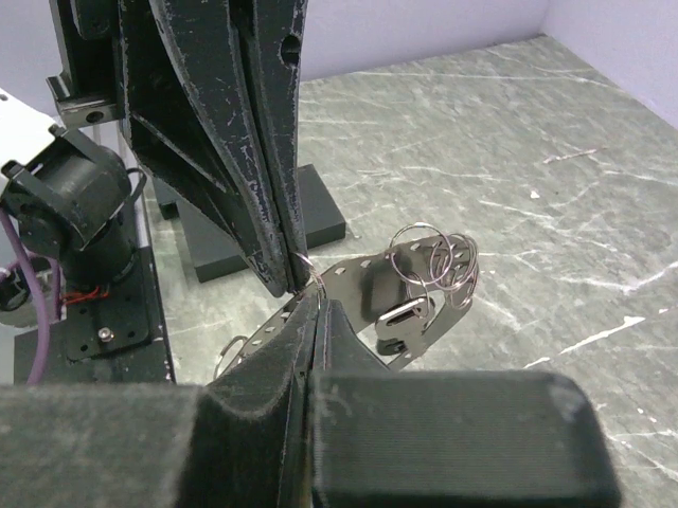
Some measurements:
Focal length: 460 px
- Which is at less depth: the point at (100, 344) or the point at (308, 155)?
- the point at (100, 344)
- Which is at less depth: the point at (411, 109) or the point at (569, 29)?
- the point at (411, 109)
- Which is at less depth: the point at (418, 166) or the point at (282, 183)?
- the point at (282, 183)
